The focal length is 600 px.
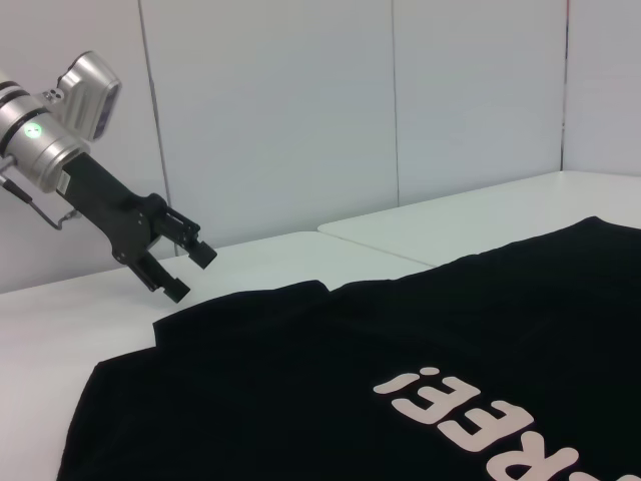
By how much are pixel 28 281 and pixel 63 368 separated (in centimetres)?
28.9

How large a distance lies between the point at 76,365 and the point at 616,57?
0.990m

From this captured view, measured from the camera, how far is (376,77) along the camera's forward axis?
937mm

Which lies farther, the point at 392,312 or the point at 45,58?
the point at 45,58

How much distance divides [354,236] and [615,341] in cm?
42.5

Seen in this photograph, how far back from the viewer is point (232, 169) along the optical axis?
2.792 ft

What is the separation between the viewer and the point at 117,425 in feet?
1.293

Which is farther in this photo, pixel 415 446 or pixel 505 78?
pixel 505 78

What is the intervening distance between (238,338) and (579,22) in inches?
36.29

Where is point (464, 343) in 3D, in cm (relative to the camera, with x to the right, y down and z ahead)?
(10.9, 8.0, 48.0)

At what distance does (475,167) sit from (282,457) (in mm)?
832

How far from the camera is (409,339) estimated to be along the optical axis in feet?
1.609

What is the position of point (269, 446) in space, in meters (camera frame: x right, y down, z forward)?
(-0.034, 0.122, 0.363)

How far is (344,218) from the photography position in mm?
968

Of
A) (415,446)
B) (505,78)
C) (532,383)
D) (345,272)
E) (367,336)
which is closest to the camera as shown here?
(415,446)

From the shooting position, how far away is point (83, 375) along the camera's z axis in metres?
0.486

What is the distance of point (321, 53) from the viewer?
879mm

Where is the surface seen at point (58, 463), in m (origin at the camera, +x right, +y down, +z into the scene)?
(-0.163, 0.135, 0.374)

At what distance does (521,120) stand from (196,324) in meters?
0.802

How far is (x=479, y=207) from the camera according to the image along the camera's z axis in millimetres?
960

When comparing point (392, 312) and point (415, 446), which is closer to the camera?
point (415, 446)

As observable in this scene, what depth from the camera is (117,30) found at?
736 millimetres

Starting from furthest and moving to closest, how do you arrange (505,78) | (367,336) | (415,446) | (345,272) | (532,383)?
(505,78)
(345,272)
(367,336)
(532,383)
(415,446)
